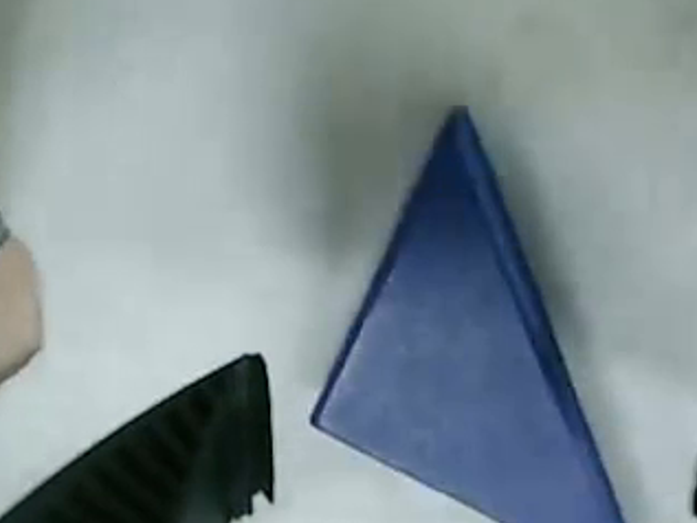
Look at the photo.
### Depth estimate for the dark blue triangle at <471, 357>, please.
about 15.0 cm

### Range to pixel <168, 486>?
about 10.4 cm

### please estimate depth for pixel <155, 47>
about 13.6 cm

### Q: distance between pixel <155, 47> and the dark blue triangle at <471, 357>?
about 6.4 cm

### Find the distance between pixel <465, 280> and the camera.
about 14.4 cm

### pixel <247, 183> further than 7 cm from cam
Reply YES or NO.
YES

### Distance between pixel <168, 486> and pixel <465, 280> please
about 5.8 cm

